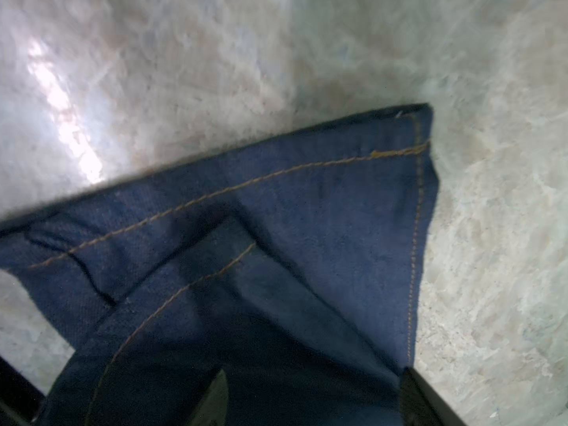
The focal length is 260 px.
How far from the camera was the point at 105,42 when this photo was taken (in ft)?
0.259

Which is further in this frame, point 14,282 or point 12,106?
point 14,282

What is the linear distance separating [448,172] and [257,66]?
10.3 cm

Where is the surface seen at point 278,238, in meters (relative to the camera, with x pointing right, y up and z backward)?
(-0.002, -0.010, -0.116)

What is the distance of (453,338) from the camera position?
21.0 cm

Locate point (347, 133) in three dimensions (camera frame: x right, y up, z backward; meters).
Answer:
(0.026, 0.029, -0.105)

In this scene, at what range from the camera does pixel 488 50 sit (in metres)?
0.105

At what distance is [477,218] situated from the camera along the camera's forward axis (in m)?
0.150

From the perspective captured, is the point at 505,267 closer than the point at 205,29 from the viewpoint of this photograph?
No

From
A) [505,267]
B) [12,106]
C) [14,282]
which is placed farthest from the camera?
[505,267]

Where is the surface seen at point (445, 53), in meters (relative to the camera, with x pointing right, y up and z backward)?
(0.064, 0.059, -0.101)

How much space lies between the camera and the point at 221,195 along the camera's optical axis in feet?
0.340

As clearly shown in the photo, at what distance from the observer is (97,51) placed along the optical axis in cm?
7.9

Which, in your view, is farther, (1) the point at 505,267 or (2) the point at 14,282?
(1) the point at 505,267

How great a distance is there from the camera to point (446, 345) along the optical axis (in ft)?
0.692

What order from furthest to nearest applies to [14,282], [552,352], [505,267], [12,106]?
1. [552,352]
2. [505,267]
3. [14,282]
4. [12,106]

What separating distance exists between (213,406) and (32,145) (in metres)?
0.089

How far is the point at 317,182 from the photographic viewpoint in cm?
11.0

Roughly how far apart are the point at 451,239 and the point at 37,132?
7.42 inches

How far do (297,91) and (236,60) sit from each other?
0.85 inches

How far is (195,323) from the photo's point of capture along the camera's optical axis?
117 millimetres

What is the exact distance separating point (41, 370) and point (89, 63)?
11.8 cm

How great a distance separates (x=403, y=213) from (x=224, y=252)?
89 millimetres
